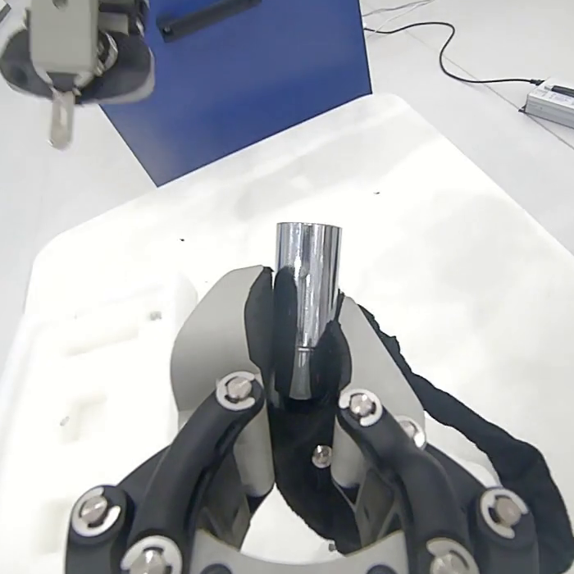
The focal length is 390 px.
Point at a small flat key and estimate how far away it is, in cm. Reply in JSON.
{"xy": [61, 123], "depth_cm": 14.2}
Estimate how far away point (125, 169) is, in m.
1.87
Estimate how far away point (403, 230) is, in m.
0.42
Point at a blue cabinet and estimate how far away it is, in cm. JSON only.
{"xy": [247, 30], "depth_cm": 53.4}
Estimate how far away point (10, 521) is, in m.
0.31
